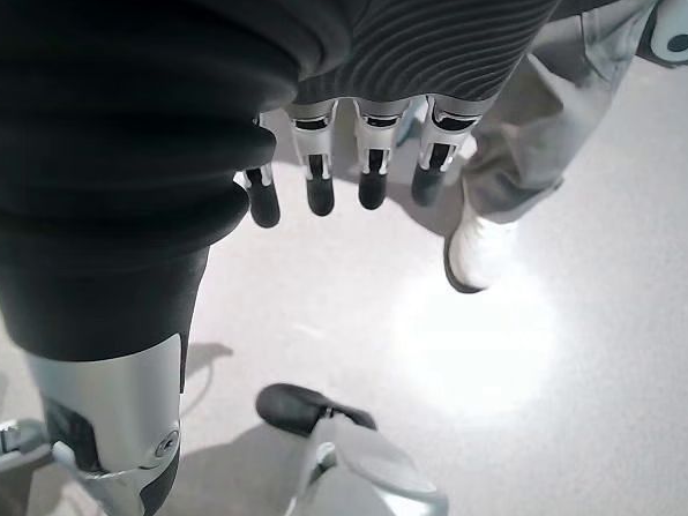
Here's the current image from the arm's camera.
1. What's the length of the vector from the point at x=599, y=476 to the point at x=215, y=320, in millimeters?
The distance is about 602 mm.
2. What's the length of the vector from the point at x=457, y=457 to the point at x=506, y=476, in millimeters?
The distance is about 70 mm.
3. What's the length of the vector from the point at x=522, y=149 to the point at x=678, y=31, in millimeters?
The distance is about 488 mm.
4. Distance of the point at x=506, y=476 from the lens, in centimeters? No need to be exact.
Close to 49 cm.
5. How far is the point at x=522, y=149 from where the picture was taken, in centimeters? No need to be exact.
It's 42 cm away.
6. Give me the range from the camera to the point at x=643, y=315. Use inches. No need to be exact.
The camera is 21 in from the point at x=643, y=315.
